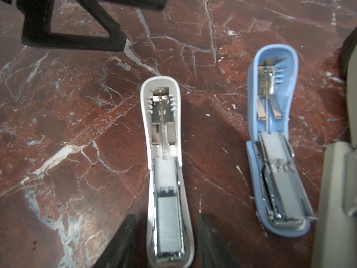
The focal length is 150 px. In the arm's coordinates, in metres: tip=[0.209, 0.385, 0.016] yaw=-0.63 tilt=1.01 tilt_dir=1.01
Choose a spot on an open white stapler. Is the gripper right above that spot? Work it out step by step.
Open white stapler: at (164, 162)
Going straight down, the gripper lands at: (162, 221)
Gap right in the image ≈ 0.002 m
Gap up in the image ≈ 0.033 m
Image right, in the arm's axes = (cos(yaw), sin(yaw)) = (cos(-0.63), sin(-0.63)) = (0.808, -0.589)
Image up, in the arm's axes = (-sin(yaw), cos(yaw)) = (0.589, 0.808)
Move = gap right · image right + gap up · image up = 0.002 · (0.808, -0.589) + 0.033 · (0.589, 0.808) = (0.021, 0.025) m
New position = tip + move = (0.209, 0.385) + (0.021, 0.025) = (0.230, 0.410) m
Length of the move = √(0.021² + 0.025²) = 0.033 m
Lined up (within 0.02 m)? 0.033 ≥ 0.02, so no
